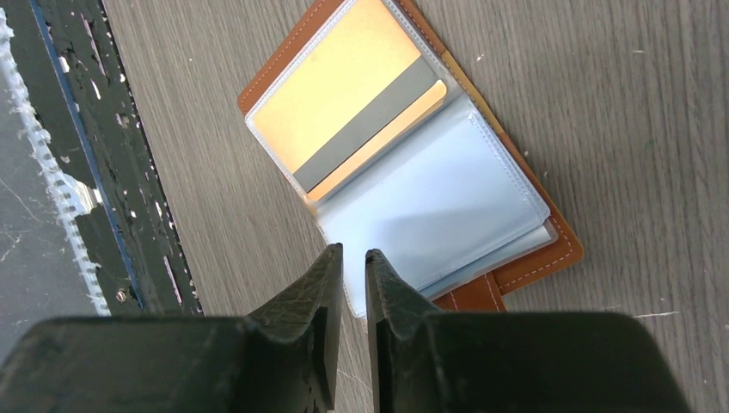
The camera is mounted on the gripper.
Of the point at 153,186 and the point at 487,145, the camera is closer to the point at 487,145.
The photo places the point at 456,229 at a depth of 0.16 meters.
Between the point at 390,282 and the point at 318,48, the one closer to the camera is the point at 390,282.
